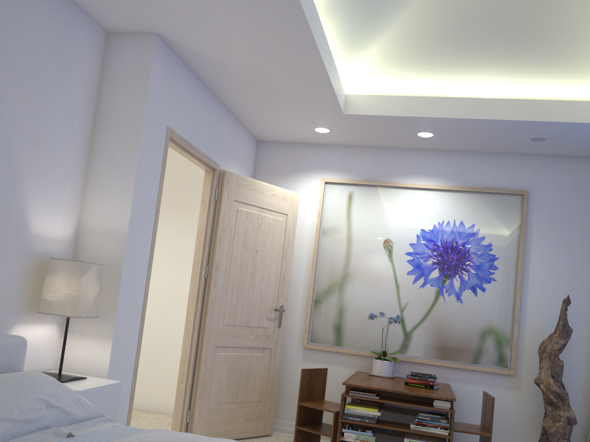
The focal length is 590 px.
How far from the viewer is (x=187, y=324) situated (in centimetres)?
422

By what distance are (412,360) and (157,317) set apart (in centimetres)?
226

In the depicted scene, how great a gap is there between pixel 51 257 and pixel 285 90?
6.13 feet

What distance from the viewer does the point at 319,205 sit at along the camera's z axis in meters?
5.09

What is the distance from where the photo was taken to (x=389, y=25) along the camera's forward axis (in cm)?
395

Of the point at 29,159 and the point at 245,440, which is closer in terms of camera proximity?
the point at 29,159

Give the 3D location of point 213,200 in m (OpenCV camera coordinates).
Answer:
(-0.61, -0.15, 4.35)

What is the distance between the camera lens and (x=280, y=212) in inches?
190

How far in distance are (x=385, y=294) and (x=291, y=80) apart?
79.3 inches

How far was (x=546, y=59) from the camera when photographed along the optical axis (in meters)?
3.96

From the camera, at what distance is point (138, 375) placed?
5215 millimetres

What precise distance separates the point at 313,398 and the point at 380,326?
82 centimetres

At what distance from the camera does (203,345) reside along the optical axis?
4237 millimetres

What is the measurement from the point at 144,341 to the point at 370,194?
2.40m

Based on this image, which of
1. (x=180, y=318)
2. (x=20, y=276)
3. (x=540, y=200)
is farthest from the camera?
(x=180, y=318)

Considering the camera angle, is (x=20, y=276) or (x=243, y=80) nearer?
(x=20, y=276)

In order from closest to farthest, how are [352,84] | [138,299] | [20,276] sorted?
[20,276]
[138,299]
[352,84]

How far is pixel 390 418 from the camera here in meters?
4.72

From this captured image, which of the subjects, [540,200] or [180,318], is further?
[180,318]

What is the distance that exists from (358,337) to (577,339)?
5.51 feet

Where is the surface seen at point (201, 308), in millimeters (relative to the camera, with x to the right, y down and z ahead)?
(-683, 639, 4286)

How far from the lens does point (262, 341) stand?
4.67 meters

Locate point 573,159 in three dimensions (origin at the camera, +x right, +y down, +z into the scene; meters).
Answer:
(2.21, -0.49, 4.75)
